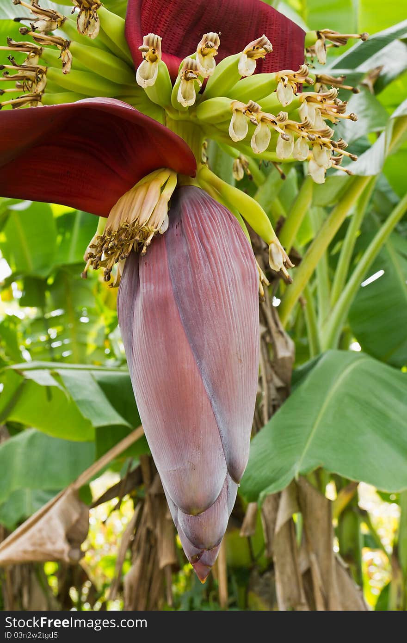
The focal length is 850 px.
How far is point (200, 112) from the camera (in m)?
0.54
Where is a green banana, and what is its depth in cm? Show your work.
Location: (242, 205)
Endpoints: (202, 167), (276, 238)
Apparent size = √((276 − 202)² + (238 − 167)²) = 103 px
Real size ≈ 6.7 cm
Distance = focal length × real size ÷ apparent size = 850 × 6.7 ÷ 103 = 55.3 cm
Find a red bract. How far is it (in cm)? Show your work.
Location: (194, 363)
Endpoints: (188, 186), (201, 578)
Apparent size = √((201 − 188)² + (578 − 186)²) = 392 px
Real size ≈ 22.7 cm
Distance = focal length × real size ÷ apparent size = 850 × 22.7 ÷ 392 = 49.2 cm
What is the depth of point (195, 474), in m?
0.48
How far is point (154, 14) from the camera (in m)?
0.54
